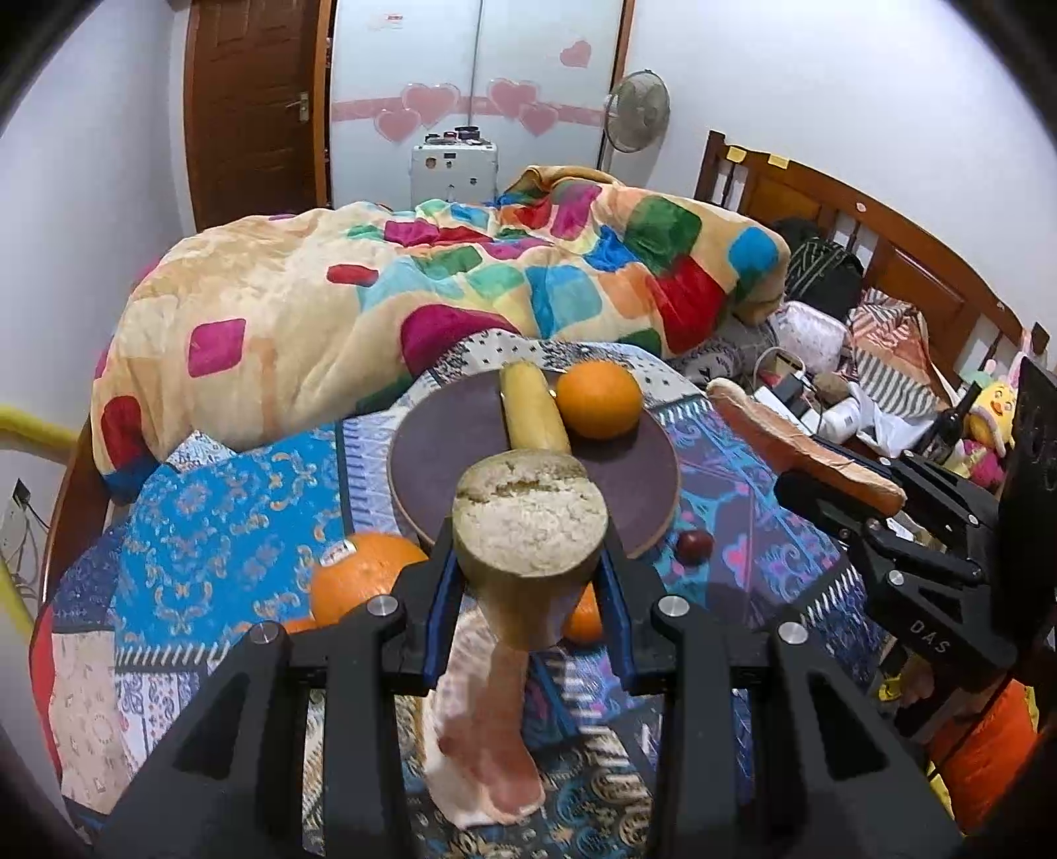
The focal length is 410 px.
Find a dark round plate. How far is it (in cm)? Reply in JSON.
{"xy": [449, 450], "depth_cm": 28.2}
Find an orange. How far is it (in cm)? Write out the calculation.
Position in the image: (598, 400)
Edges: (586, 360), (612, 439)
Size in the image = sqrt((612 - 586)^2 + (439 - 360)^2) = 83 px
True size ≈ 6.0 cm
Depth = focal length * true size / size in the image = 410 * 6.0 / 83 = 29.6 cm
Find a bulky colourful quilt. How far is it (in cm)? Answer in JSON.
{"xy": [396, 285], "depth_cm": 48.0}
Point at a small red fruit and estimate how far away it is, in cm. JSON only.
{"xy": [693, 546], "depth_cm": 23.0}
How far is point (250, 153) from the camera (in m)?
1.528
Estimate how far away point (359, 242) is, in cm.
68.1
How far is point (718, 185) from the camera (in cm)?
135.2
